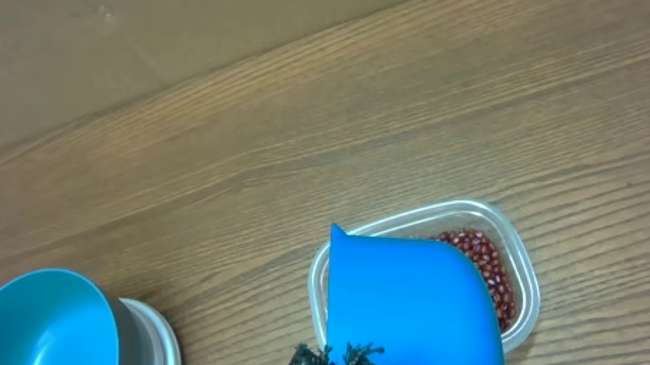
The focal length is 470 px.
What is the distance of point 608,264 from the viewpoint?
36.6 cm

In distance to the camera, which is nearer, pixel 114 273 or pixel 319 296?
pixel 319 296

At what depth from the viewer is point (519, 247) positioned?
0.325m

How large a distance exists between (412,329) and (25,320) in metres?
0.444

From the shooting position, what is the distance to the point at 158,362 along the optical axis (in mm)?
405

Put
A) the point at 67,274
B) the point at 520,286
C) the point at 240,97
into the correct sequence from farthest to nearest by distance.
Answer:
the point at 240,97 > the point at 67,274 > the point at 520,286

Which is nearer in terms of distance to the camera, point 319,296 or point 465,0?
point 319,296

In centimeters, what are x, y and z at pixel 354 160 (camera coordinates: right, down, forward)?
(3.0, -2.1, 47.3)

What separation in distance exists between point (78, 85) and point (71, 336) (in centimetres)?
29.7

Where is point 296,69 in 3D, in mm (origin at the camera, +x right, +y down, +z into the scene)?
(-31, -128, 544)

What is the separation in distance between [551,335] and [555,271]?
0.052m

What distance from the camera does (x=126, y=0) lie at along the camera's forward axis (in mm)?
485

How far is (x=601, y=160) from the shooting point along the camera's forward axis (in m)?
0.402

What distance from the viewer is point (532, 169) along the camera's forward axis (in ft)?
1.367

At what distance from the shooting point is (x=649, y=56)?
429mm

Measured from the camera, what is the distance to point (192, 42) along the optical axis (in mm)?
544

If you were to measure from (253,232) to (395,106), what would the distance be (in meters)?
0.194

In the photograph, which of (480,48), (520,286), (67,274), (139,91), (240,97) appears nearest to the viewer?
(520,286)

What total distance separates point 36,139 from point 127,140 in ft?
0.477

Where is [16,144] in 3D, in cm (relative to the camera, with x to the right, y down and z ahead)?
(-40.4, -4.9, 63.0)

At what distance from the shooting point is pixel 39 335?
17.03 inches

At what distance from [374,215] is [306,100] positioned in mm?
160

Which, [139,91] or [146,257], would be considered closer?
[146,257]
